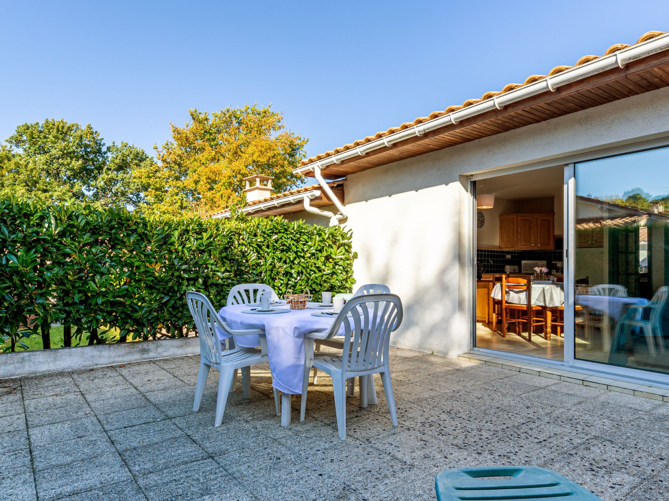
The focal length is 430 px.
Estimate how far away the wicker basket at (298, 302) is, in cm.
376.0
